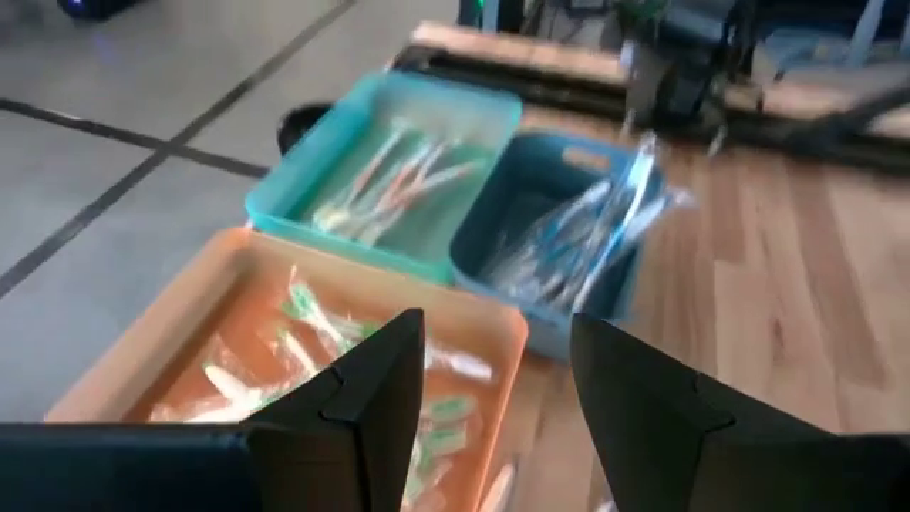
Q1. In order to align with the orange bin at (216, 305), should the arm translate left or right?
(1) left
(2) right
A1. (1) left

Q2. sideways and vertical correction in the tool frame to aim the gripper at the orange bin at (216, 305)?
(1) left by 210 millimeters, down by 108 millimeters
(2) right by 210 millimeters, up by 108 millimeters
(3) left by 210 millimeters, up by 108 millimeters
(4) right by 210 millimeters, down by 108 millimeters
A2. (1) left by 210 millimeters, down by 108 millimeters

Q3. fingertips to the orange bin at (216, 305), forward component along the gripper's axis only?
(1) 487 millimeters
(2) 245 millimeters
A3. (2) 245 millimeters

